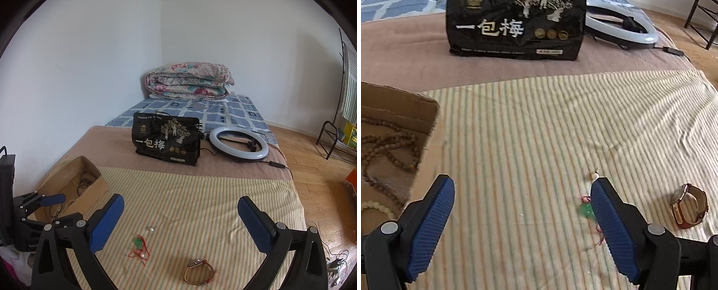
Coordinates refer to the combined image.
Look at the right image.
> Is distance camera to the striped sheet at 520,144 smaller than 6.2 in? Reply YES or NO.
NO
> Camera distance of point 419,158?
~25.0 cm
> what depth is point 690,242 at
~7.4 cm
